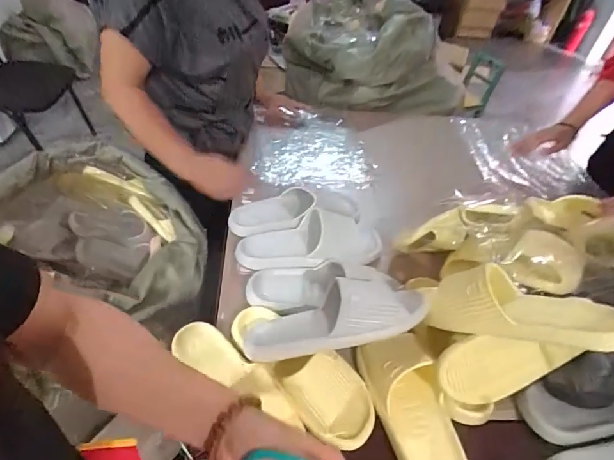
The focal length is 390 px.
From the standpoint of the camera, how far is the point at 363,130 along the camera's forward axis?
3.792ft

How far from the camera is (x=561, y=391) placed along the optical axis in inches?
22.06

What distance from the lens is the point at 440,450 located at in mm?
519

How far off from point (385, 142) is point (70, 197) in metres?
0.905

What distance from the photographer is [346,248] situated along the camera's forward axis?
2.398ft

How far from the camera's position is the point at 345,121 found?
113.2cm

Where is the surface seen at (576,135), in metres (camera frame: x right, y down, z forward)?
(0.643, -0.228, 0.991)

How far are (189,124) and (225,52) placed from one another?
0.184m

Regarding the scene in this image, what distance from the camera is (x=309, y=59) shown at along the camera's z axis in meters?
1.233

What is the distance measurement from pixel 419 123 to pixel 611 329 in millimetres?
835

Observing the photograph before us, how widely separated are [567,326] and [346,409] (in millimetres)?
293

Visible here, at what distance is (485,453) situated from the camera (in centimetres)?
56.5

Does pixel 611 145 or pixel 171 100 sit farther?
pixel 611 145

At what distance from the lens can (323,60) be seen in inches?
46.01

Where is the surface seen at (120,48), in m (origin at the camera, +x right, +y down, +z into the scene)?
(-0.365, -0.354, 0.746)

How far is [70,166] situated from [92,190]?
93mm

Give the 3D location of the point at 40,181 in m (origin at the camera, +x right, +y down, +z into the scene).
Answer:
(-0.694, -0.128, 0.980)

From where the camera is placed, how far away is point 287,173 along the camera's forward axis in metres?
0.935

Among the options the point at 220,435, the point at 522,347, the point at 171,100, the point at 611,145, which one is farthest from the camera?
the point at 611,145

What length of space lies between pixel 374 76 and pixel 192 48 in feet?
1.619

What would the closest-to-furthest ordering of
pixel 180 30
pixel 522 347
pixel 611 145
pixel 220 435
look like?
pixel 220 435
pixel 522 347
pixel 180 30
pixel 611 145

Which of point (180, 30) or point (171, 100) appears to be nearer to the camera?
point (180, 30)

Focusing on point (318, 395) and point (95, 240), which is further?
point (95, 240)
